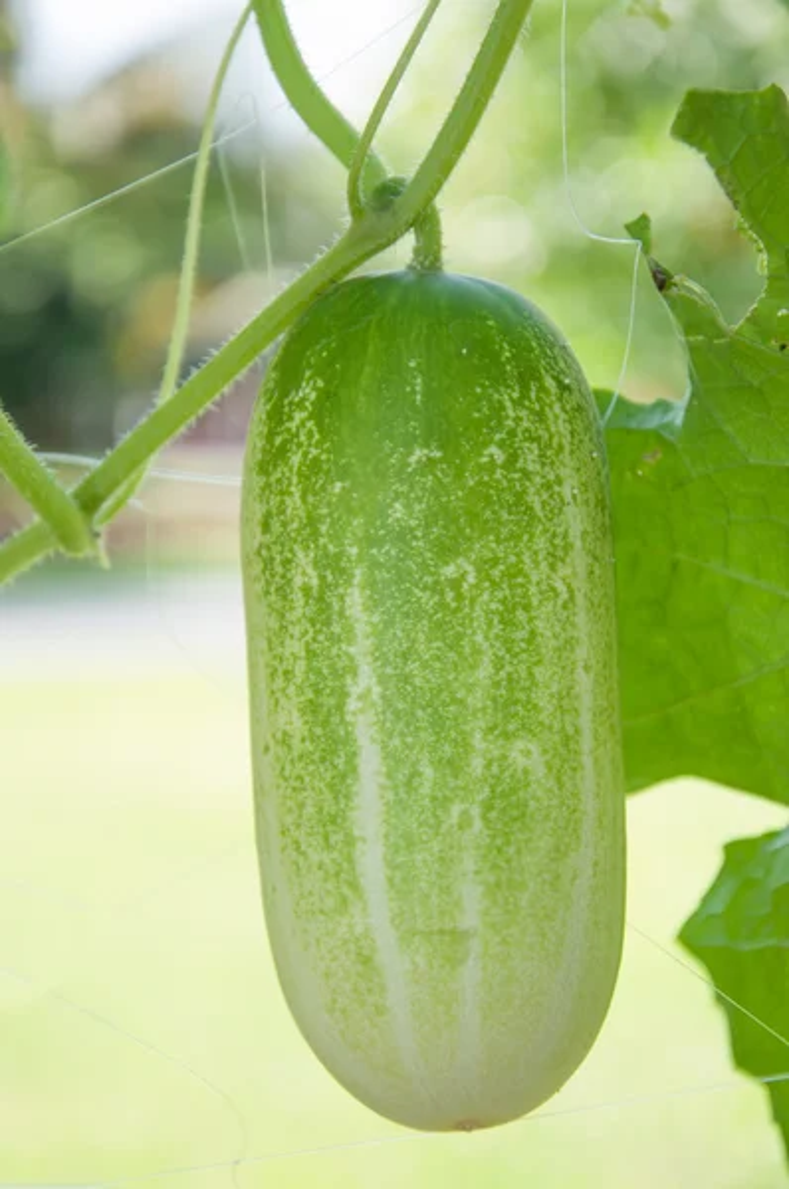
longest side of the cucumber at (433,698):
13.0 centimetres.
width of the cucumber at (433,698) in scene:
5.4 centimetres.
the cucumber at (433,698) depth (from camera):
36.0 centimetres.
